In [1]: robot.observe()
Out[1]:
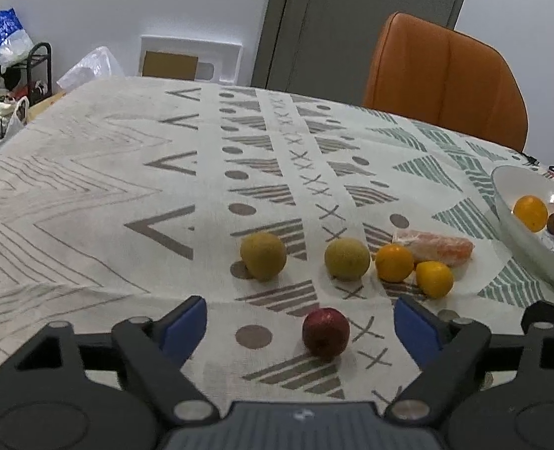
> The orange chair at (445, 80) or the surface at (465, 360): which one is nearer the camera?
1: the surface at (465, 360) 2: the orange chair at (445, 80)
1
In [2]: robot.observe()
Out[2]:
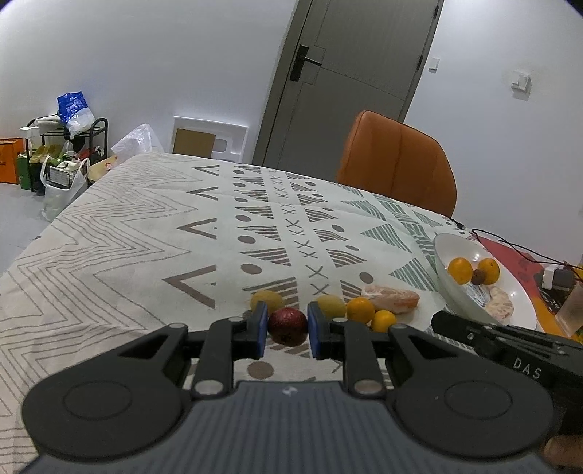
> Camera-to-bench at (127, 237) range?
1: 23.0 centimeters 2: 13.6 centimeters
1
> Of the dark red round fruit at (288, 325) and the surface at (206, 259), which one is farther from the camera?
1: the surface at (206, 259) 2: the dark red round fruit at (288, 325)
1
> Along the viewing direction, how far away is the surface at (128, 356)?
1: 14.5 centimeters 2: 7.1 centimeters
2
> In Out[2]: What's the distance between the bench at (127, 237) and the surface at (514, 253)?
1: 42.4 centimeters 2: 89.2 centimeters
2
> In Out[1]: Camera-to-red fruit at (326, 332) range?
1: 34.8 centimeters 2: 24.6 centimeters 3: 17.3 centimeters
3
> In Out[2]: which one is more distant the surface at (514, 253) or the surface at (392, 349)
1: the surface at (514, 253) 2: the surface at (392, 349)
1
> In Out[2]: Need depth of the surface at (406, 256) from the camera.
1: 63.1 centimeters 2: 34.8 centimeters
2
